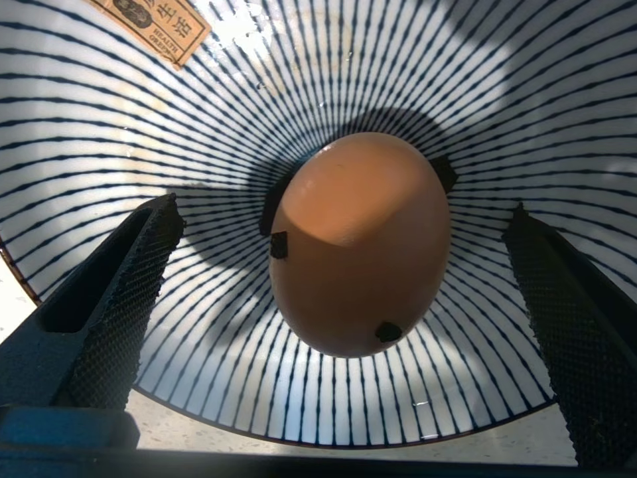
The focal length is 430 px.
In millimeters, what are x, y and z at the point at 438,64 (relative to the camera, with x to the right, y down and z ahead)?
(30, -44, 107)

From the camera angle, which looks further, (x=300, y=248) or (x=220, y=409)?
(x=220, y=409)

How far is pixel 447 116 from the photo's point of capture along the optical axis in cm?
11.6

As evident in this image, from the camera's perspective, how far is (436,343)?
154 mm

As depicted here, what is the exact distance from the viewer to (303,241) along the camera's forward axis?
3.78 inches

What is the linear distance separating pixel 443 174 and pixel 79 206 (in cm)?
10.4

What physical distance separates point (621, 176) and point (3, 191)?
15.7 cm

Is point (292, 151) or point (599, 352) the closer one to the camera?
point (599, 352)

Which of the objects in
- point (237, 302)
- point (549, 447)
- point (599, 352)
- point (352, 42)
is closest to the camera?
point (599, 352)

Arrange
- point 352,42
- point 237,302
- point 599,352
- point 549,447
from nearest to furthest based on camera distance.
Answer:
1. point 599,352
2. point 352,42
3. point 237,302
4. point 549,447

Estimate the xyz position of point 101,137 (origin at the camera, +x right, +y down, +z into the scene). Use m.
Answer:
(-0.058, -0.027, 0.112)

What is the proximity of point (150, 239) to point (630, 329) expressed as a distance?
10.1cm

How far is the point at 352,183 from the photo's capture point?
0.094m

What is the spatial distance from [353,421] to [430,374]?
0.110 ft

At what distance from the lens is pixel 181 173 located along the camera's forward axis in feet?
0.404

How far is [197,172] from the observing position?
4.88 inches

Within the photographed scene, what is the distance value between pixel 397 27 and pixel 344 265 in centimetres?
5.8

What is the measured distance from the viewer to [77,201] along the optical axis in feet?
0.392

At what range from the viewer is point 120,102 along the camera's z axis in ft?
0.355

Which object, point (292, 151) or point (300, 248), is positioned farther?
point (292, 151)

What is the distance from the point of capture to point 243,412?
0.511 ft

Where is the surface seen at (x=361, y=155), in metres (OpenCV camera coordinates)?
(0.009, -0.019, 0.095)

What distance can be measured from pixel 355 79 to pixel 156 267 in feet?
0.228
